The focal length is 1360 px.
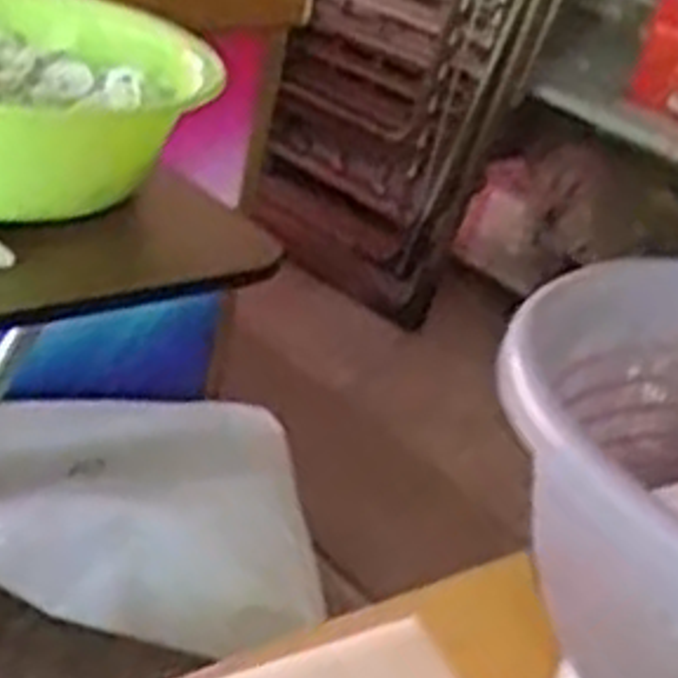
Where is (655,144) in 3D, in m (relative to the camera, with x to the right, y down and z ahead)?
(0.522, -0.321, 2.413)

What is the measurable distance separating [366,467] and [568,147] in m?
0.644

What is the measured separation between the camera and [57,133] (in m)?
0.947

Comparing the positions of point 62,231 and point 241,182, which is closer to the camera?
point 62,231

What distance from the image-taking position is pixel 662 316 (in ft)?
1.923

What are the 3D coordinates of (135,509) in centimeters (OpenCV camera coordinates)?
(-23.4, 19.6, 154.5)

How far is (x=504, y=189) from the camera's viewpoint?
2.461 m

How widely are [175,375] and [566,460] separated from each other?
1.412 meters

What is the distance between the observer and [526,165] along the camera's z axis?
8.045 ft

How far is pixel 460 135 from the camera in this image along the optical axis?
2.417 m

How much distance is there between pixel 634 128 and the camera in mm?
2380

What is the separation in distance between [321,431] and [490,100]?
63.1cm

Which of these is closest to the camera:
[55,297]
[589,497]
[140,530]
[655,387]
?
[589,497]

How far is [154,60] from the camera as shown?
1132 mm

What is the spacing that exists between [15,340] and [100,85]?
0.208 meters

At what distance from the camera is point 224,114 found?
65.57 inches

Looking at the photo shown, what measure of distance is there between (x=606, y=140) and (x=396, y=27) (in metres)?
0.456

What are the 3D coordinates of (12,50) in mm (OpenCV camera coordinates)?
(-267, -236, 1111)

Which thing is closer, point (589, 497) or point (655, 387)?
point (589, 497)

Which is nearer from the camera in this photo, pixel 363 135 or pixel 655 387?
pixel 655 387

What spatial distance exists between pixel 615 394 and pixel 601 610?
0.155 m

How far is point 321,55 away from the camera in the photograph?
8.511ft

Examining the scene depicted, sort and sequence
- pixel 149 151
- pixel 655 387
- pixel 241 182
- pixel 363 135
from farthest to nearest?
1. pixel 363 135
2. pixel 241 182
3. pixel 149 151
4. pixel 655 387
